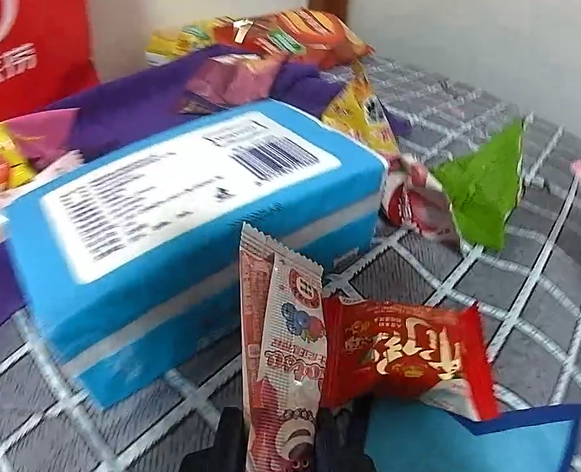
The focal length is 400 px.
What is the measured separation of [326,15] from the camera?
0.48m

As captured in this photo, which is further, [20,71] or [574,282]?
[20,71]

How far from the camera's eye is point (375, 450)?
12.7cm

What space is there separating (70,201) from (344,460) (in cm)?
13.8

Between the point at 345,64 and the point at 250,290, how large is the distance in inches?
17.61

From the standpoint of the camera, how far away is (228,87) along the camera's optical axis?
311mm

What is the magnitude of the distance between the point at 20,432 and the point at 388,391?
0.503ft

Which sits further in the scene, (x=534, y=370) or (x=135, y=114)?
(x=135, y=114)

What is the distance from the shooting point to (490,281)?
0.20 m

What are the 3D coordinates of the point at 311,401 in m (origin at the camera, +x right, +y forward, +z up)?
(0.006, 0.105, -0.047)

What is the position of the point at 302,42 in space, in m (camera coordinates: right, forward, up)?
(0.016, 0.432, 0.232)

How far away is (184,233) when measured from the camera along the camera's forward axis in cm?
13.2

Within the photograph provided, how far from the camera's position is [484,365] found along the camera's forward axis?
0.14 meters

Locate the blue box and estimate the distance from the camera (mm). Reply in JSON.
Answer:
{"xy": [186, 232], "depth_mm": 133}

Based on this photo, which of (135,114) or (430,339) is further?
(135,114)

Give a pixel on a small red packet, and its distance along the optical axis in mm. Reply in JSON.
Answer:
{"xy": [400, 358], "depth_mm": 137}

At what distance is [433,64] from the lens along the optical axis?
0.63 m

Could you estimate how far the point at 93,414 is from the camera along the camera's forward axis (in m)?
0.13

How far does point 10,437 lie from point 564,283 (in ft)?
0.99

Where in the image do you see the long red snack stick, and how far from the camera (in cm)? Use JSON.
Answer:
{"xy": [279, 405], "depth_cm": 10.0}
